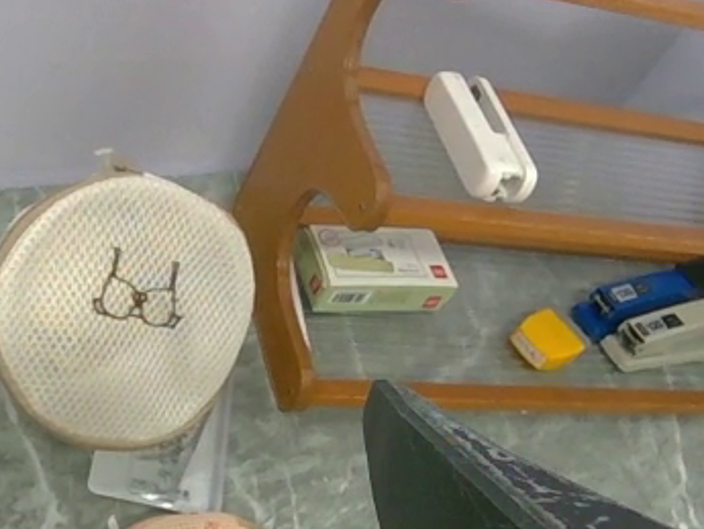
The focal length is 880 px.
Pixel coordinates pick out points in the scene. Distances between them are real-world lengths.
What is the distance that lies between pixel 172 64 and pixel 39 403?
0.949 ft

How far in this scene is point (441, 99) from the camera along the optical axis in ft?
2.006

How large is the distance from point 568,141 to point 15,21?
0.408 meters

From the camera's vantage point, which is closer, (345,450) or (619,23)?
(345,450)

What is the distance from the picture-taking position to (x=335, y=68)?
1.856ft

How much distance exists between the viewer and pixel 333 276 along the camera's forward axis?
635 millimetres

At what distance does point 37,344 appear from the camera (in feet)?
1.476

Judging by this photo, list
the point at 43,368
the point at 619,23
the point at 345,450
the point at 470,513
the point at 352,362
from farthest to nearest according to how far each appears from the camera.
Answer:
the point at 619,23
the point at 352,362
the point at 345,450
the point at 43,368
the point at 470,513

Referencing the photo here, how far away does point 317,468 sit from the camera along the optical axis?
1.911 ft

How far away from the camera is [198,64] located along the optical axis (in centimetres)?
64.8

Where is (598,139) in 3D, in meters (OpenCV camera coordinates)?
(0.178, -0.092, 0.713)

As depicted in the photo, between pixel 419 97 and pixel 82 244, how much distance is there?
0.272 meters

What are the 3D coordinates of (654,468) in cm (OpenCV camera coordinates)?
(21.9, 15.3, 71.3)

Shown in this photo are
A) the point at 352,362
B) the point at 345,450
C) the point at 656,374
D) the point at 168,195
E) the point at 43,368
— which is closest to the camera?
the point at 43,368

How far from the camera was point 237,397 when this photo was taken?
0.593 metres

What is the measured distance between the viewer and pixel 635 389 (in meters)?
0.762

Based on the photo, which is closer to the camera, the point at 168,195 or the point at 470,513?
the point at 470,513

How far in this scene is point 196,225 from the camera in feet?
1.636

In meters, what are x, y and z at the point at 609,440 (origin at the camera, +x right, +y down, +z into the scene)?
(0.188, 0.133, 0.715)

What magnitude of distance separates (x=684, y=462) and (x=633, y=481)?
0.060 meters

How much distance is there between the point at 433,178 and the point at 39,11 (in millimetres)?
279

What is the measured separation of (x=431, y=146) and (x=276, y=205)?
11.2 centimetres

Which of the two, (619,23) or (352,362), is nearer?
(352,362)
